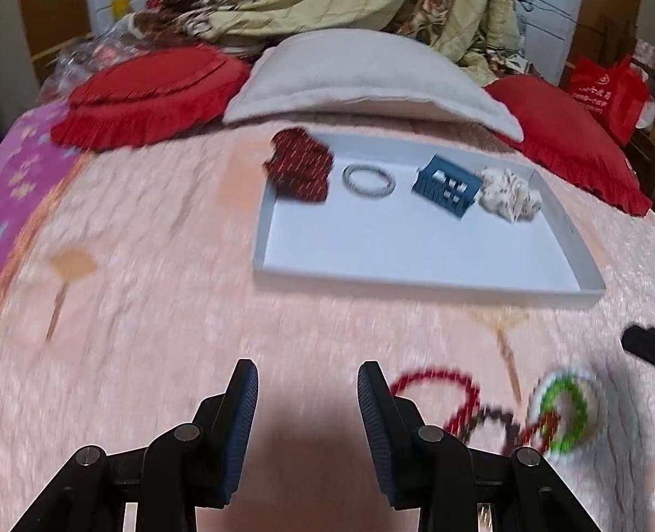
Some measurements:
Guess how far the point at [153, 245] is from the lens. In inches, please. The point at [153, 245] appears at a camera distance of 11.0 inches.
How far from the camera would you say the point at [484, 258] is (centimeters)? Along the camera's viewing axis, the point at [484, 258] is 29.8 centimeters out.
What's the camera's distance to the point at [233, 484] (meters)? From where the picture was taken, the point at [233, 484] is about 0.067 meters away.
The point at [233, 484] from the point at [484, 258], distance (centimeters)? The segment joining the point at [233, 484] and the point at [484, 258] has a length of 29.5 centimeters.
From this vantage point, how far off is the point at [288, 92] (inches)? The point at [288, 92] sits 16.2 inches from the camera.
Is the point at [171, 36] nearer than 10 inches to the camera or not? no
